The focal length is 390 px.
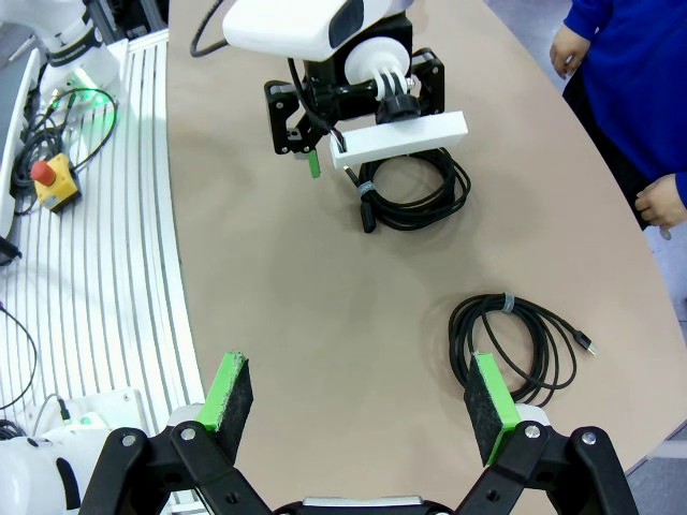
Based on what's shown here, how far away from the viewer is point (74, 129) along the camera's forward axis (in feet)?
2.194

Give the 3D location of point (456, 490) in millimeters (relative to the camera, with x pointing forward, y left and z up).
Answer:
(334, -115, -226)

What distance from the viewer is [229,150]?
1.522 ft

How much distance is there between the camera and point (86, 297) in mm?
543

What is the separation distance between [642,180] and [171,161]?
0.818 m

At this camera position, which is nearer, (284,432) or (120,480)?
(120,480)

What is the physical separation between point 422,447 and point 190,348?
1.132ft

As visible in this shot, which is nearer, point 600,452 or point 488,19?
point 600,452

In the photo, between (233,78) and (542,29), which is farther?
(542,29)

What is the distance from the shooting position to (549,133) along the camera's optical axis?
489 mm

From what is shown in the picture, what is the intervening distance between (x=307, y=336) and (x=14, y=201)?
2.279ft

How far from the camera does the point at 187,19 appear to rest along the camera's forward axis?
57.1cm

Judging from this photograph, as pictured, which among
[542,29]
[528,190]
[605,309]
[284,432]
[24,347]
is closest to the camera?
[284,432]

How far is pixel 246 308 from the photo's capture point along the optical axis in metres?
0.396

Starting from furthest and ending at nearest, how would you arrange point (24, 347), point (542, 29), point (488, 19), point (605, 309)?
point (542, 29) → point (488, 19) → point (24, 347) → point (605, 309)

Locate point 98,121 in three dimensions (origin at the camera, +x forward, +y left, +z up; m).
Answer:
(0.672, 0.518, 0.306)

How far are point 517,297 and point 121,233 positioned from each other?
60.1cm

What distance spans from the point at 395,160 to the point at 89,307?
52.0 centimetres

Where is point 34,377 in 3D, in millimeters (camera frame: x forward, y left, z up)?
(491, 520, -188)

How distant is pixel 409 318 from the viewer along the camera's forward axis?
1.299 ft

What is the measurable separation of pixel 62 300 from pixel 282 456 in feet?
1.564

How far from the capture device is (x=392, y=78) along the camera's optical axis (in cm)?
20.0

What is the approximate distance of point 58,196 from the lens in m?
0.568
